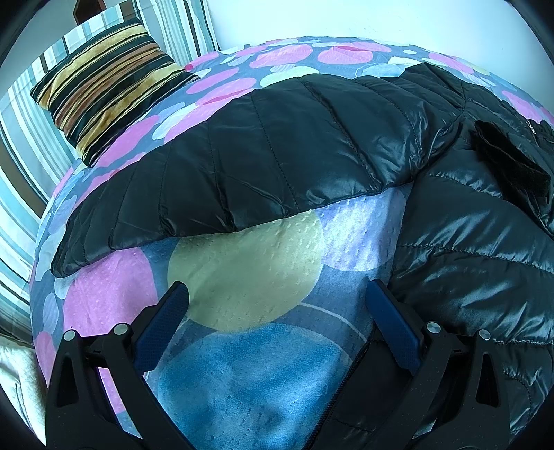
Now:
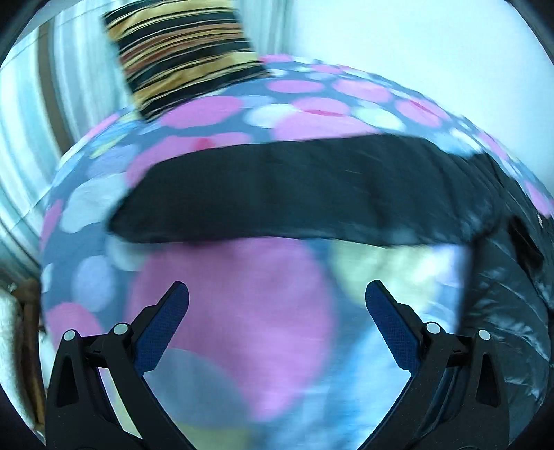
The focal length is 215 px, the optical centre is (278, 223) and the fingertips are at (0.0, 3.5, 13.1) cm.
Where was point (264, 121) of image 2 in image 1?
[164, 131]
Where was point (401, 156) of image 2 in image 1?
[263, 109]
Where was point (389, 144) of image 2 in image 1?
[255, 102]
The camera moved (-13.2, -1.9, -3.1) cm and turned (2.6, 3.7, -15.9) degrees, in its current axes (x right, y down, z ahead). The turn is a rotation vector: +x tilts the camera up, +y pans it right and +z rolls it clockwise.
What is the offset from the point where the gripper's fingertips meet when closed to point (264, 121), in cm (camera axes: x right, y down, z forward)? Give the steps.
In image 1: (164, 131)
Lens distortion: too large to triangulate
Depth ~ 31.0 cm
Right of the camera ~ -2.2 cm
Down from the camera ~ -16.1 cm
From the fingertips = (right, down, depth) - fingertips = (-2.2, -16.1, 31.0) - (0.0, 3.5, 13.1) = (-2.2, -19.6, 17.9) cm
Between the fingers? no
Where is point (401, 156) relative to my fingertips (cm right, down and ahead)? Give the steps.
In image 1: (263, 109)
Lens distortion: too large to triangulate
Depth ~ 20.2 cm
Right of the camera ~ 13.7 cm
Down from the camera ~ -7.5 cm
From the fingertips = (right, down, depth) - fingertips = (13.7, -7.5, 20.2) - (0.0, 3.5, 13.1) = (13.7, -11.0, 7.1) cm
Between the fingers? no
